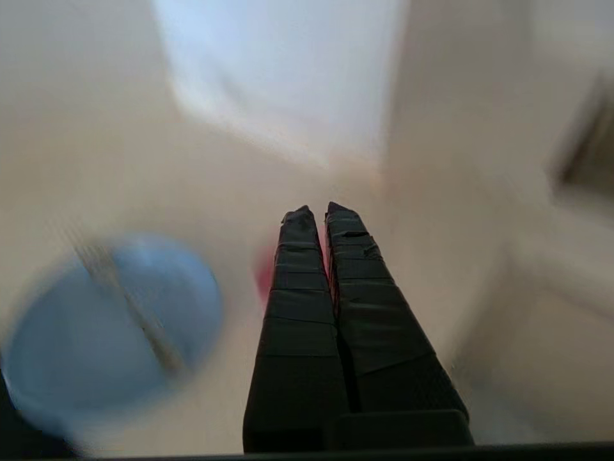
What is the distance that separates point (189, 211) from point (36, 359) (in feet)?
0.76

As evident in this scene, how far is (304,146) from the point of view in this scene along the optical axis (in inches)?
21.27

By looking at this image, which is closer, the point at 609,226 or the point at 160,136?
the point at 609,226

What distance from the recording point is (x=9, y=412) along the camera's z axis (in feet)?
1.12

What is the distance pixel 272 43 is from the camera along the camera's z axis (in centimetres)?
49.0

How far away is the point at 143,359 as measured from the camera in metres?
0.38

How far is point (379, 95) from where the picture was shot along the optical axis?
44.0 cm

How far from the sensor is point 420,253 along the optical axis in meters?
0.45

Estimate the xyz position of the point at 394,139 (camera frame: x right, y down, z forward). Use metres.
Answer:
(0.102, -0.107, 0.499)

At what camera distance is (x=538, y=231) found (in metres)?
0.48

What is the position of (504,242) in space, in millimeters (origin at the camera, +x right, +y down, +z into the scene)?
(216, 13, 465)

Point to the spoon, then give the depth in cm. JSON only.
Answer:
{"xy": [131, 301], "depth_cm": 42.0}

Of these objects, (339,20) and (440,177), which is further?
(440,177)

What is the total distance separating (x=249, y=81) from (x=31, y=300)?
14.23 inches

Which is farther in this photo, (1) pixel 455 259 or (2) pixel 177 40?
(2) pixel 177 40

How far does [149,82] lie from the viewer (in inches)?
26.83

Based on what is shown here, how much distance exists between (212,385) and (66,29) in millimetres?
523

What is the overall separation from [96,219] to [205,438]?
0.31 metres
